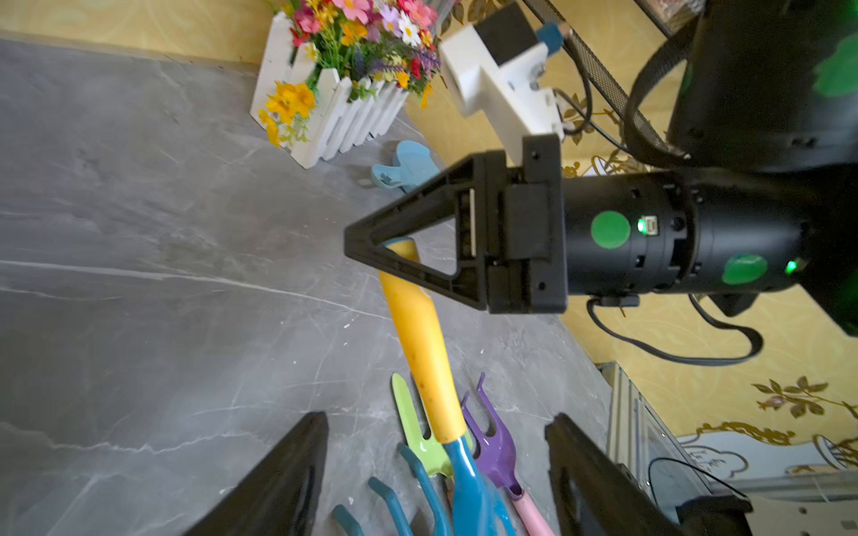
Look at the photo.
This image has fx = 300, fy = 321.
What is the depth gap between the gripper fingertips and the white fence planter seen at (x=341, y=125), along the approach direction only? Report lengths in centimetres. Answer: Roughly 33.2 centimetres.
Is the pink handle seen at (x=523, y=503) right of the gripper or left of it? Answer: It's right for the pink handle seen at (x=523, y=503).
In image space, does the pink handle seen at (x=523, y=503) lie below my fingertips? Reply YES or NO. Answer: YES.
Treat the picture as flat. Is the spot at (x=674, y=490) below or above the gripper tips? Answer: In the picture, the spot at (x=674, y=490) is below the gripper tips.
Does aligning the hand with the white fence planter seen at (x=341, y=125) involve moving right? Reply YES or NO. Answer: NO
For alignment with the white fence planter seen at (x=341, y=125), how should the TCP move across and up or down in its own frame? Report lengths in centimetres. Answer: The gripper should go 10.9 centimetres to the left and 5.9 centimetres up.
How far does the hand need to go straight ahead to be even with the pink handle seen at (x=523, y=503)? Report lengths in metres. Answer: 0.103 metres or so.
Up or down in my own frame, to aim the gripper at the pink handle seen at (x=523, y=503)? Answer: To aim directly at the pink handle seen at (x=523, y=503), the end effector must shift, in its own frame, down.
